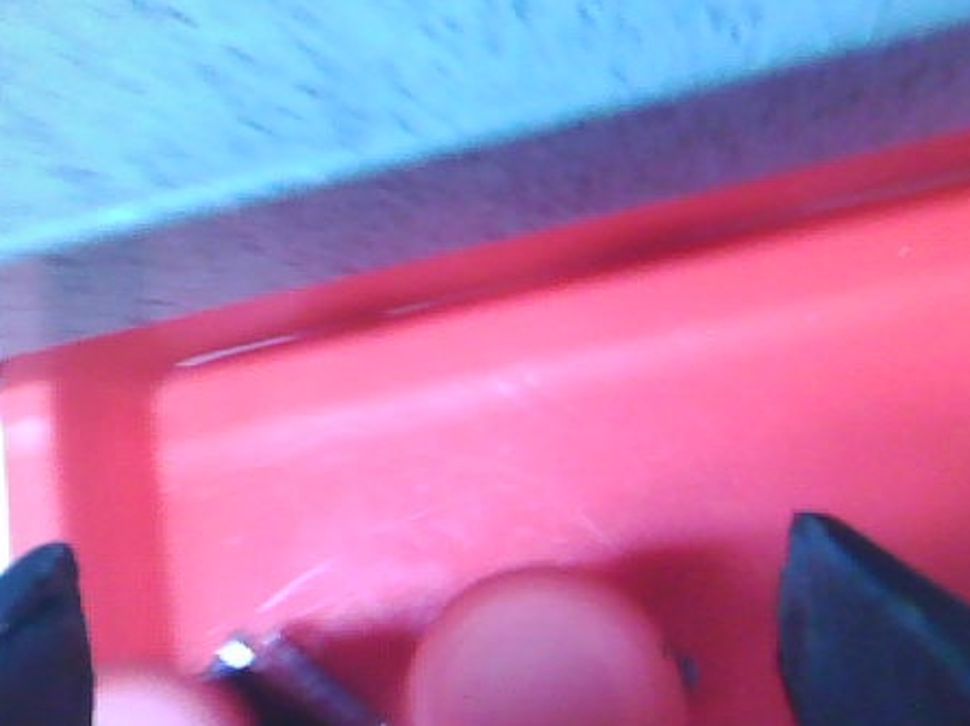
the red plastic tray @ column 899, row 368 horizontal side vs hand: Right
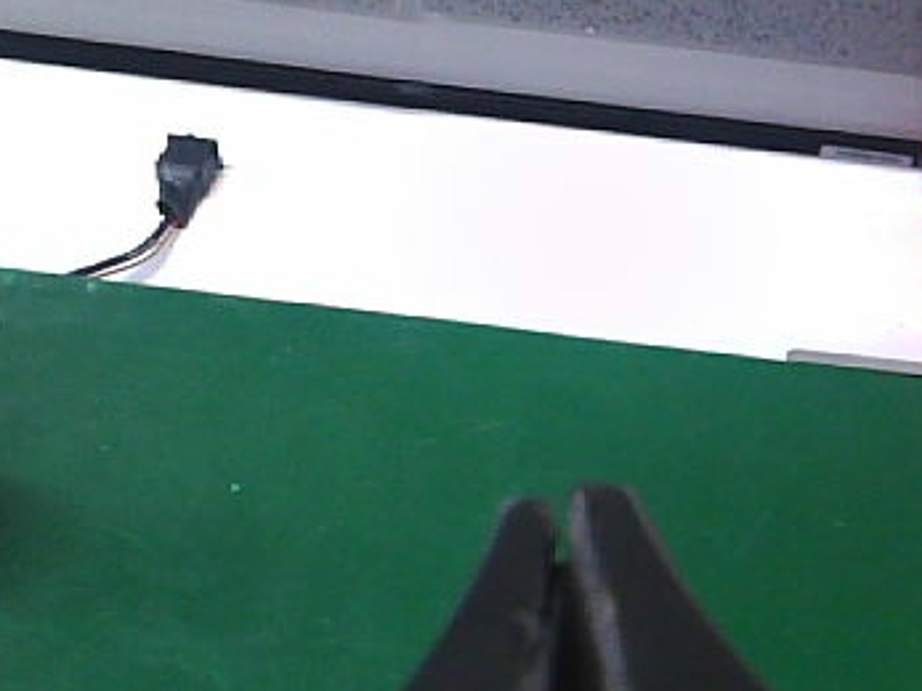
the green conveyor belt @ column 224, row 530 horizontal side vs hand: Left
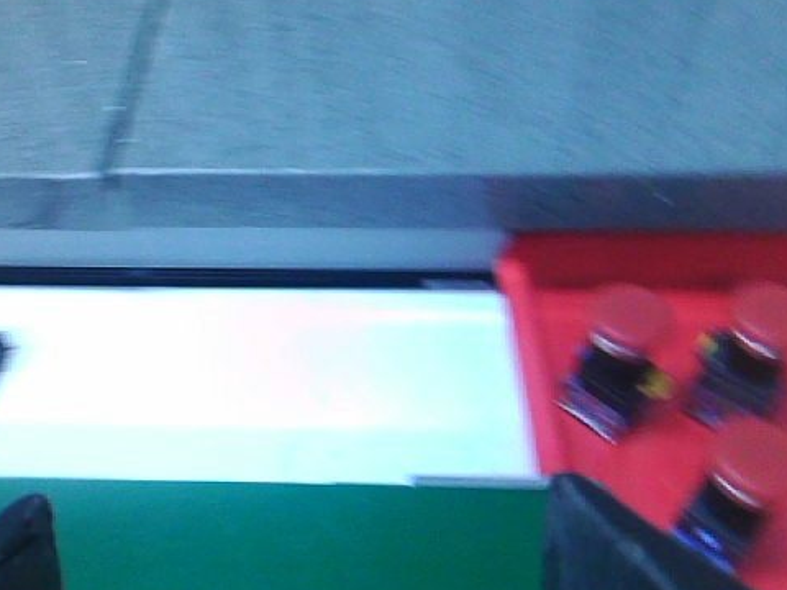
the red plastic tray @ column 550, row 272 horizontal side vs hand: Right
